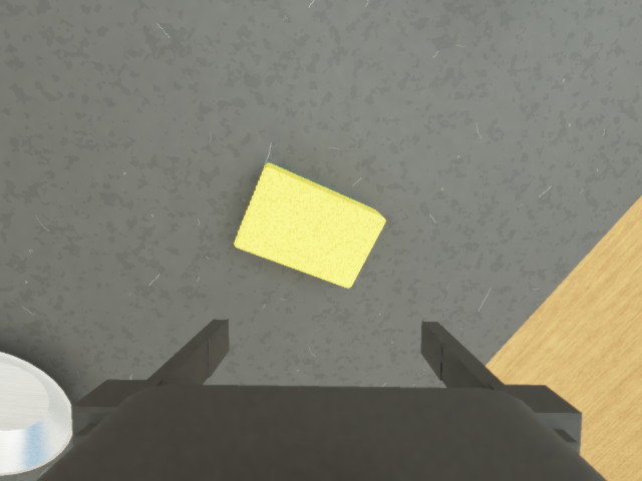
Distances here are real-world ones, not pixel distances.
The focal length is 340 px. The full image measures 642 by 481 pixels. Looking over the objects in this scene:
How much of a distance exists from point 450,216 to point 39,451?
17.04 inches

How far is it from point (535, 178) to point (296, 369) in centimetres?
28.4

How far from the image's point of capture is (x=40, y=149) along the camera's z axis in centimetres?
24.4

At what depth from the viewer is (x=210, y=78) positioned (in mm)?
242

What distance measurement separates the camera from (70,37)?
0.734 feet

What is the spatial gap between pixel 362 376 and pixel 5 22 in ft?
1.301

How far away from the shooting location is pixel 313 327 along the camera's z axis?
32.4cm

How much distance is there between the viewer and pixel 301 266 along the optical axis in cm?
26.3

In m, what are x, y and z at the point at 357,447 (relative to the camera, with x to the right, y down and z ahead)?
(0.006, 0.035, 0.058)

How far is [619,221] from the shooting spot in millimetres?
1179

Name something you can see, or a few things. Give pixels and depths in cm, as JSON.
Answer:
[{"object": "sponge", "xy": [308, 226], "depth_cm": 25.3}]

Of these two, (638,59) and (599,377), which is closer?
(638,59)

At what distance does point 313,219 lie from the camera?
0.251 meters

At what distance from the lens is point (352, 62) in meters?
0.250

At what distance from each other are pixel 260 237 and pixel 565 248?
293 millimetres

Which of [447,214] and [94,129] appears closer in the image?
[94,129]

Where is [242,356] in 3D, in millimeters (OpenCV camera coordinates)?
(-76, 111, 325)

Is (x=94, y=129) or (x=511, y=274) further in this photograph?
(x=511, y=274)
